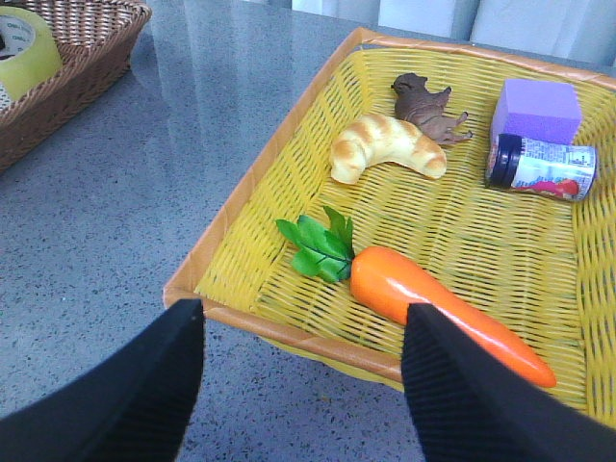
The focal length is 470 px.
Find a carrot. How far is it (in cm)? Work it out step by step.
Location: (388, 281)
Opposite edges: (279, 220), (544, 362)
Size in pixels = sqrt((544 - 279)^2 + (362 - 220)^2) = 301 px
Real size ≈ 18.8 cm
Depth = focal length * real size / size in pixels = 470 * 18.8 / 301 = 29.4 cm
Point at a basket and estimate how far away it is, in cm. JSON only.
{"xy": [531, 259], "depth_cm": 37.0}
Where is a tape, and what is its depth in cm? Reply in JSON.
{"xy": [31, 60], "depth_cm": 46.0}
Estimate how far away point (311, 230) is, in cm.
33.9
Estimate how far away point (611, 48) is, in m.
0.608
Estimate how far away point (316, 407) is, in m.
0.293
